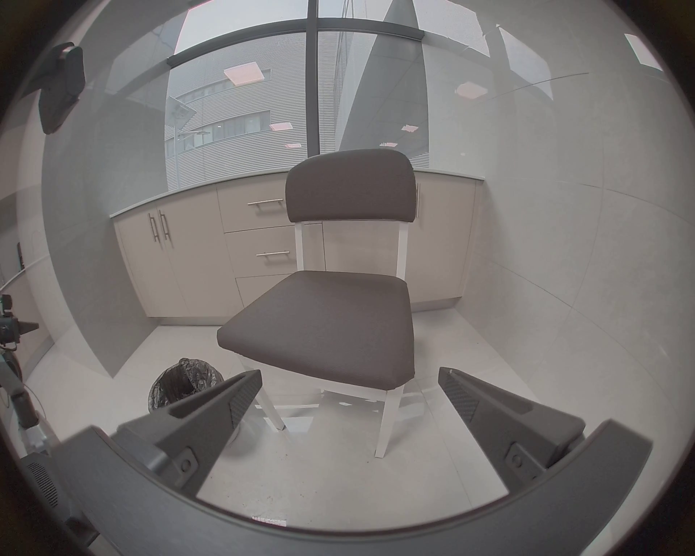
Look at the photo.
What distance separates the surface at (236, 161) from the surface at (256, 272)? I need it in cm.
85.2 centimetres

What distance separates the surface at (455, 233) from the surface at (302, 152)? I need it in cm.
104.2 centimetres

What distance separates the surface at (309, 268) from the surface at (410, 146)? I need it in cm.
111.7 centimetres

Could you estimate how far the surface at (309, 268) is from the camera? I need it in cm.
85.2 centimetres

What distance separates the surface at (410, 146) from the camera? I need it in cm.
112.2 centimetres

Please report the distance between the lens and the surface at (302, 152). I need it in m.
1.055 metres

